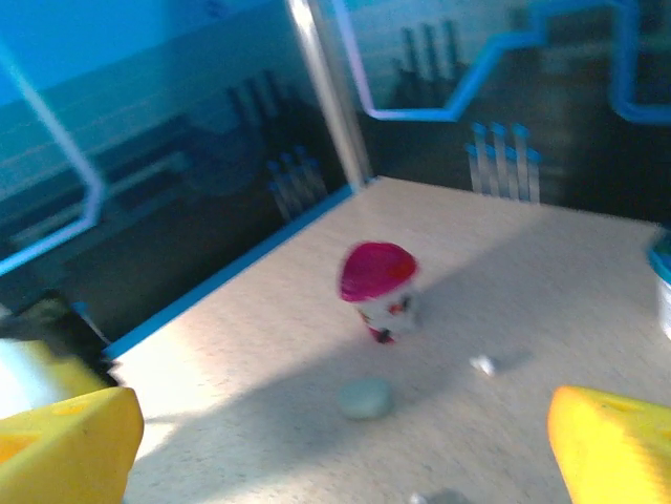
1. If someone wrote a minus sign in front of their answer for the length of the magenta cup minus the length of the pale green rounded case at [365, 399], did they err?
yes
2. Which of the magenta cup or the pale green rounded case at [365, 399] could be photographed in full against the smaller backdrop?
the pale green rounded case
